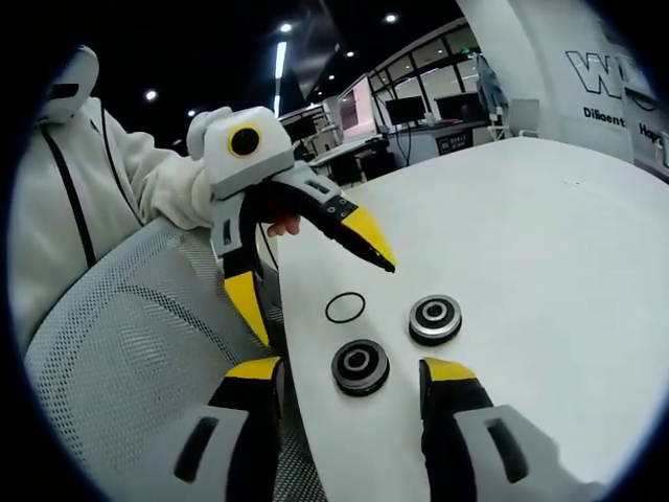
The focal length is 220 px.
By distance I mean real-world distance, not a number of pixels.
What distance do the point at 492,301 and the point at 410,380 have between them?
0.330 feet

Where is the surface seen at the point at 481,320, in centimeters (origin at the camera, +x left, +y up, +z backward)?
(-11.3, -5.2, -15.4)

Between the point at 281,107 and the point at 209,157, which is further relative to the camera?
the point at 281,107

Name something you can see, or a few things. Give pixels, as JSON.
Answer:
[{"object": "ring", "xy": [345, 306]}]

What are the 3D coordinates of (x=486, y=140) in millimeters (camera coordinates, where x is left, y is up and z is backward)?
(-1493, 1234, -1754)

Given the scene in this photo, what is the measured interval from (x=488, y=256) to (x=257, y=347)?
28.4cm

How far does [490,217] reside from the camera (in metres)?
0.269

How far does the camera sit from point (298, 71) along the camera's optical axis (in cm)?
72.6

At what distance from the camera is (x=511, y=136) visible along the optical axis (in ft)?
5.039

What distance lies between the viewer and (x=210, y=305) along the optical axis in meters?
0.201

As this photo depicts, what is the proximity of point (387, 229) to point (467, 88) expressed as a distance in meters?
3.734

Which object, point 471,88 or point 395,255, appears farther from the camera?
point 471,88

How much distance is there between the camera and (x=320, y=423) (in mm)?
128

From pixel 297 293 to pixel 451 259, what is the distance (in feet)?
0.631

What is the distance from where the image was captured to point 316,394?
5.93 inches

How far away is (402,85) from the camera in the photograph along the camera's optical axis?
336.2cm

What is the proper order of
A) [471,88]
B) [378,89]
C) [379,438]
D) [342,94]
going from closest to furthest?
[379,438], [342,94], [471,88], [378,89]

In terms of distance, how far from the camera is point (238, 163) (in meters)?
0.149
